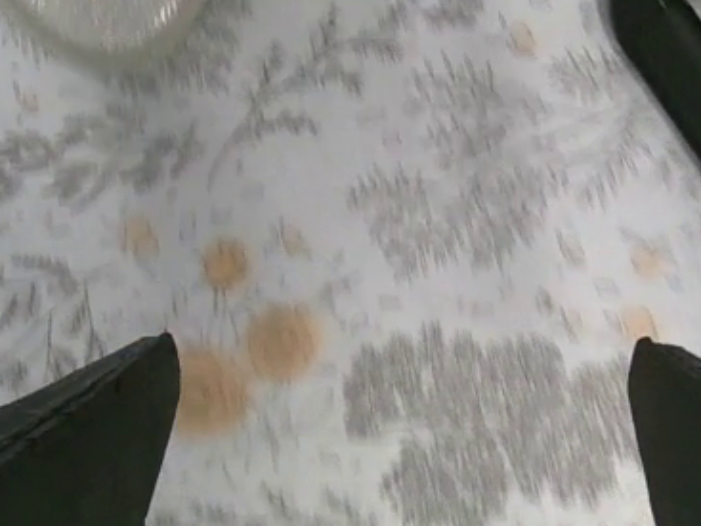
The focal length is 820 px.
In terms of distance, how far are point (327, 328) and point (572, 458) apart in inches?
4.36

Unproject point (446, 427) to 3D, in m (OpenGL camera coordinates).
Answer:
(0.039, -0.066, -0.329)

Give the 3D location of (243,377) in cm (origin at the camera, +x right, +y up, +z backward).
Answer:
(-4.3, -4.7, -34.1)

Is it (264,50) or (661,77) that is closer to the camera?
(661,77)

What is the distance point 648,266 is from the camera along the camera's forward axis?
0.308 metres

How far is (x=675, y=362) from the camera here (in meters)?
0.124

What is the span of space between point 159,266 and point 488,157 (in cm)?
13.9

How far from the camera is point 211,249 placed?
1.101 feet

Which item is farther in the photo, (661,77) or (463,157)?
(463,157)

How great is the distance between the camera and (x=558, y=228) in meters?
0.311

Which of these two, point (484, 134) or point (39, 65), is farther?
point (39, 65)

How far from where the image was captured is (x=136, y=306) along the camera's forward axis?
34.4 cm

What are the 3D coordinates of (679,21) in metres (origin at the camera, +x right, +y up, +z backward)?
(0.113, 0.083, -0.273)

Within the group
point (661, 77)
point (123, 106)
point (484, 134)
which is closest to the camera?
point (661, 77)

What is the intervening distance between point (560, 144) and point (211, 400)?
0.175m

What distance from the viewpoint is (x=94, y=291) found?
34.6 cm

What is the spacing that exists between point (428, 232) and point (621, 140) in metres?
0.081

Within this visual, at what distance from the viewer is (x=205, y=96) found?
0.328 meters

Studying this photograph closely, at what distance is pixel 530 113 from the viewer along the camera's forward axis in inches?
12.11

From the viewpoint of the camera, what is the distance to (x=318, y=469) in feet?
1.117

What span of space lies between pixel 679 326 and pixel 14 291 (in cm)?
27.0

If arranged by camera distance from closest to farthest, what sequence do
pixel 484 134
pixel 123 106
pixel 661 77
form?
pixel 661 77, pixel 484 134, pixel 123 106

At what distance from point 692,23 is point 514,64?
6.5cm
